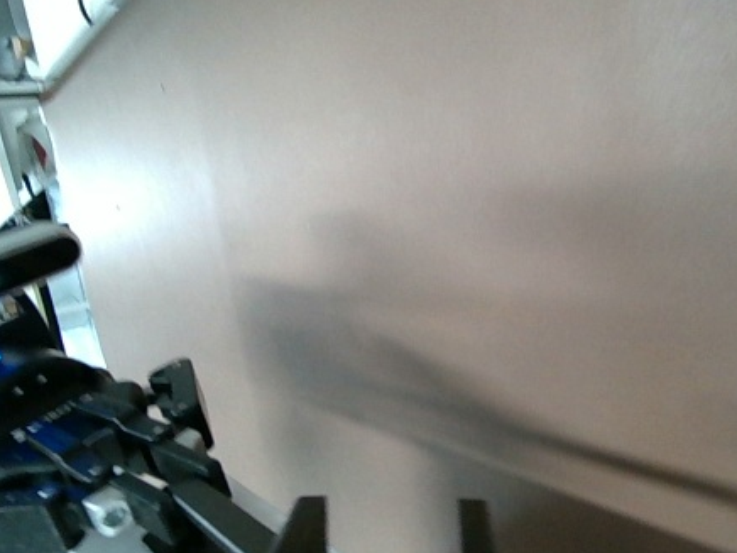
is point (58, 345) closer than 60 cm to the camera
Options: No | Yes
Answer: Yes
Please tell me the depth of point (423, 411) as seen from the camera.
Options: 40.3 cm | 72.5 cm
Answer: 40.3 cm
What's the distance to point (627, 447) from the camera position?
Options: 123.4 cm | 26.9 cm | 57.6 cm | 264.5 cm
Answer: 26.9 cm
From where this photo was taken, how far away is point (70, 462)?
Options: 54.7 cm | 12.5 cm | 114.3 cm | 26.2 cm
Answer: 26.2 cm
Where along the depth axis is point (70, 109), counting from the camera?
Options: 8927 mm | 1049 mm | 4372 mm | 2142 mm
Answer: 1049 mm
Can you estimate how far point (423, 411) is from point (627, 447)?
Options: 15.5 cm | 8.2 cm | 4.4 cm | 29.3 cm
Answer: 15.5 cm
